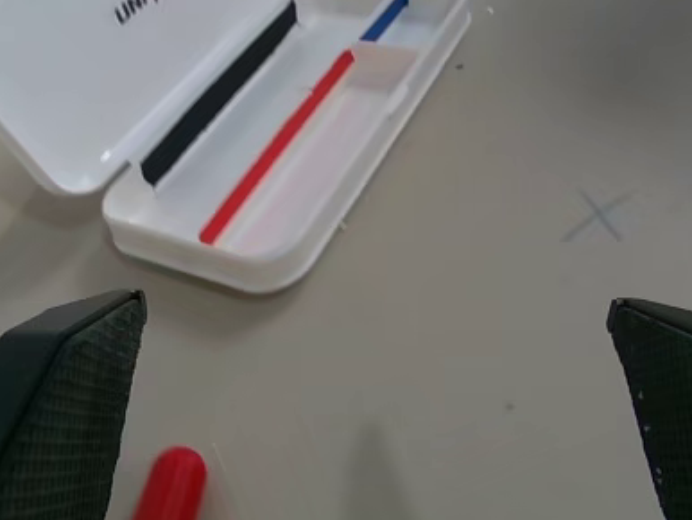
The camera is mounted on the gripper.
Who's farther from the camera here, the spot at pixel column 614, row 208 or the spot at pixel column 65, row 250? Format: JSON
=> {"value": "spot at pixel column 65, row 250"}
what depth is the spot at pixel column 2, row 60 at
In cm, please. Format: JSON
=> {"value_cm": 23.2}
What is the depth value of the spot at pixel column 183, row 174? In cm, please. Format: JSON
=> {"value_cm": 28.5}
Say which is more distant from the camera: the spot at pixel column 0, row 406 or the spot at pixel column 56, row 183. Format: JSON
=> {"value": "spot at pixel column 56, row 183"}
